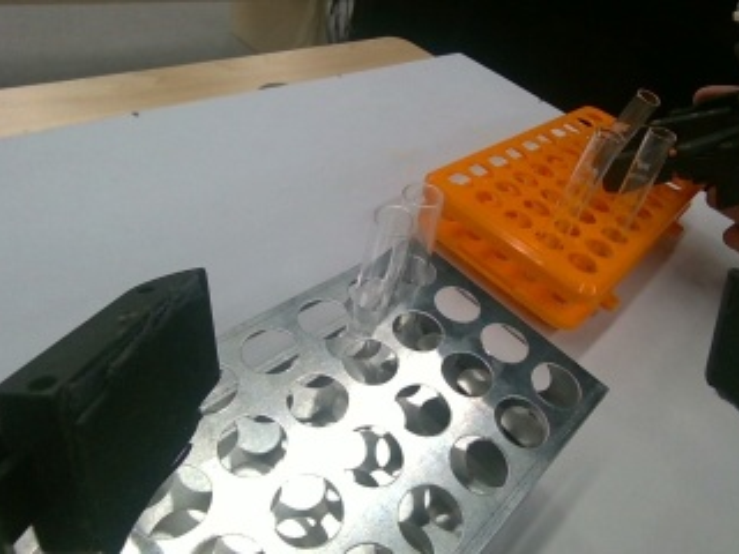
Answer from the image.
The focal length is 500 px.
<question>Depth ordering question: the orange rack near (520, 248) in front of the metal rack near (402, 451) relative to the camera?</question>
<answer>no</answer>
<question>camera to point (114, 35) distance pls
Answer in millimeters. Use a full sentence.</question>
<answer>Seen from the camera, point (114, 35) lies at a depth of 1867 mm.</answer>
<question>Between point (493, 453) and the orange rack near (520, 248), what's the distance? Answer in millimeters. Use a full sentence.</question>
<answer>Going straight from point (493, 453) to the orange rack near (520, 248) covers 147 mm.</answer>
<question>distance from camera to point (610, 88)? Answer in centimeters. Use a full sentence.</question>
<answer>The depth of point (610, 88) is 105.2 cm.</answer>
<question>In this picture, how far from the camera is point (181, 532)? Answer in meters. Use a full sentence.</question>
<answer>The range from the camera to point (181, 532) is 0.122 m.</answer>
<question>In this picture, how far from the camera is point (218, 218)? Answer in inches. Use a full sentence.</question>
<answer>Point (218, 218) appears at a camera distance of 12.4 in.</answer>
